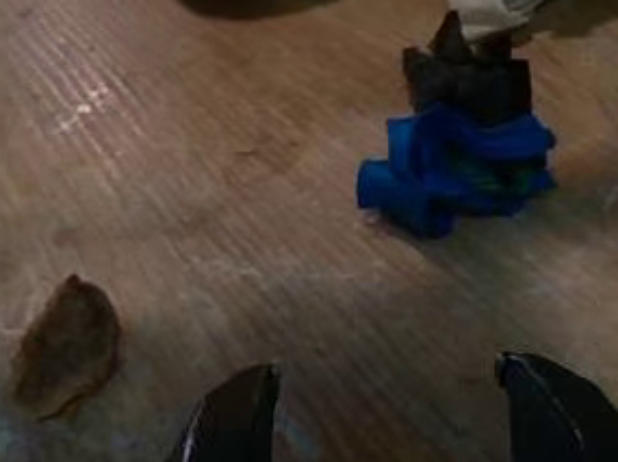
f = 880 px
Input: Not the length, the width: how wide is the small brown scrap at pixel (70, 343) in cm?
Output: 1.8
